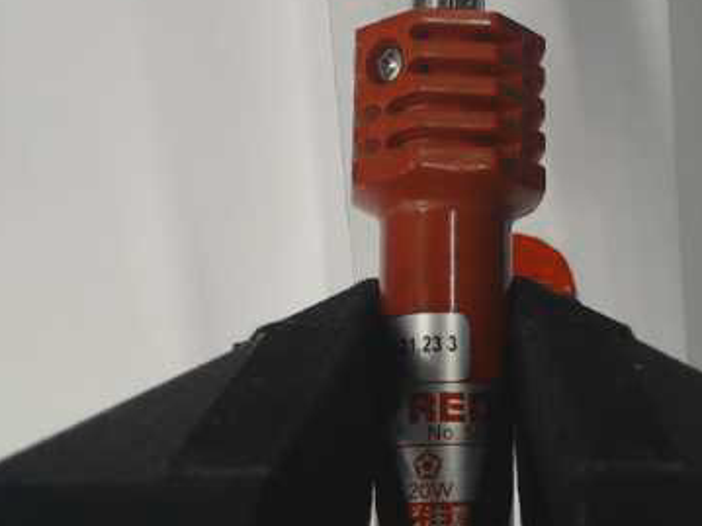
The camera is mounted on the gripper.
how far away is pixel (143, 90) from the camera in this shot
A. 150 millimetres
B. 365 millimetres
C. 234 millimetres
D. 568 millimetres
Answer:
C
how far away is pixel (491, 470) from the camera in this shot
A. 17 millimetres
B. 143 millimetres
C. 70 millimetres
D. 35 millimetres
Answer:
B
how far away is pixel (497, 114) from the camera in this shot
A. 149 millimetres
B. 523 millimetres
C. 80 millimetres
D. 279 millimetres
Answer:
A
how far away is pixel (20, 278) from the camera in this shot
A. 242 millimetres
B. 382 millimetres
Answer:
A
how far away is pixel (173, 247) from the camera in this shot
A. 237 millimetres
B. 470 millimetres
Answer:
A
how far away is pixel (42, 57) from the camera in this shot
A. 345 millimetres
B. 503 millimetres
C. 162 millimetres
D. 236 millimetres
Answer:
D
